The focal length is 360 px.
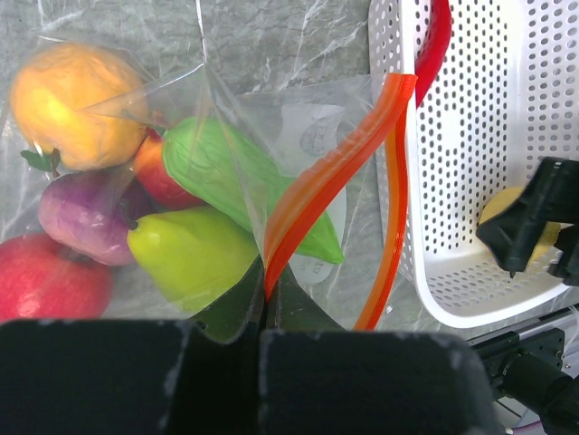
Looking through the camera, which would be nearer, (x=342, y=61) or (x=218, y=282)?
(x=218, y=282)

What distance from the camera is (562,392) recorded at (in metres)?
0.403

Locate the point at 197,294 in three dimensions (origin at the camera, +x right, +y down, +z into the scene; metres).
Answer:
(-0.056, 0.046, 0.219)

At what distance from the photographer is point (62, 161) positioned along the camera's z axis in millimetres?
227

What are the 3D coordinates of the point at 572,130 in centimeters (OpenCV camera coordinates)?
(29.7, -9.4, 36.6)

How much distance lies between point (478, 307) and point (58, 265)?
351mm

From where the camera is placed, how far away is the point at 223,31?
0.944ft

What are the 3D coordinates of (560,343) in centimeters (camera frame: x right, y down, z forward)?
(39.5, 18.0, 50.8)

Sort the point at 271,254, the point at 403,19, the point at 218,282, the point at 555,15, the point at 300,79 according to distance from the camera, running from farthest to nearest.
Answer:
the point at 555,15, the point at 300,79, the point at 403,19, the point at 218,282, the point at 271,254

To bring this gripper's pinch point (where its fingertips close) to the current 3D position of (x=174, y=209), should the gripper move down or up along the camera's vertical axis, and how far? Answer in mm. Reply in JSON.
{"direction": "up", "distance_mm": 24}

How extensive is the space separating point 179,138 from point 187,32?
0.124m

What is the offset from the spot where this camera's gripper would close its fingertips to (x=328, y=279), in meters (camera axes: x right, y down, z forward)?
(0.048, 0.043, 0.214)

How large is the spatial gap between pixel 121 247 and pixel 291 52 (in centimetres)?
21.5

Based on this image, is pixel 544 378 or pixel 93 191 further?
pixel 544 378

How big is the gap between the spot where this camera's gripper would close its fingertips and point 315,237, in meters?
0.065

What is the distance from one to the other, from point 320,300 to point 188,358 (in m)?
0.337

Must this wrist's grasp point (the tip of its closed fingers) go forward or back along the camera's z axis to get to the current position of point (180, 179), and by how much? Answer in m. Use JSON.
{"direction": "forward", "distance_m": 0.061}

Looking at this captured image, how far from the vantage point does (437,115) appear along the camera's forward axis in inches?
14.70

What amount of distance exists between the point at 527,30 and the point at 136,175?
0.425 metres

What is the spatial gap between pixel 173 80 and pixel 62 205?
12.6 centimetres

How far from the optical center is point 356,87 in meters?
0.330

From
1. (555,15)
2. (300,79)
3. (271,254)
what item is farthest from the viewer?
(555,15)

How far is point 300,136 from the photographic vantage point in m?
0.321

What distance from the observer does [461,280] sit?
1.260 ft

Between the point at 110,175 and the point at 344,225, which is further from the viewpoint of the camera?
the point at 344,225

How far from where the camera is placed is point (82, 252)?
23.1 cm

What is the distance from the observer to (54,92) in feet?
0.672
